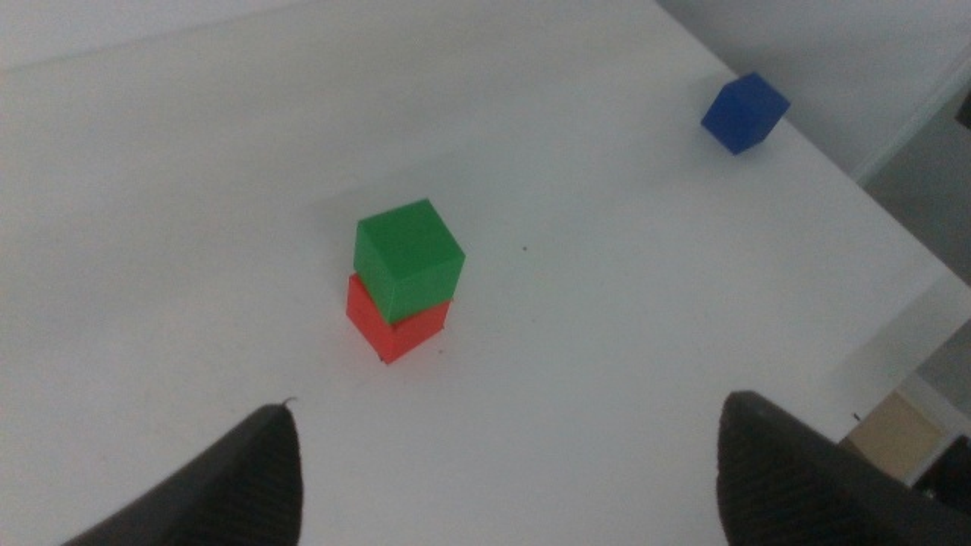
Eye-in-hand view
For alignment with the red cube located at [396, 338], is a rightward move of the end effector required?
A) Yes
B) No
B) No
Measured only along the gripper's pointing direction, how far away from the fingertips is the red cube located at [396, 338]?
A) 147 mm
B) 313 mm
B) 313 mm
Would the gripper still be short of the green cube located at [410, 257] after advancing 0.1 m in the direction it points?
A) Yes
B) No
A) Yes
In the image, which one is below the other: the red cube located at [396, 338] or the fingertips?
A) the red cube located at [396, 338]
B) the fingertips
B) the fingertips
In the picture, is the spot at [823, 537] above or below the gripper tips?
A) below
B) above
A) below
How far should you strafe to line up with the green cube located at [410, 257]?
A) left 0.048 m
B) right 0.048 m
A) left 0.048 m
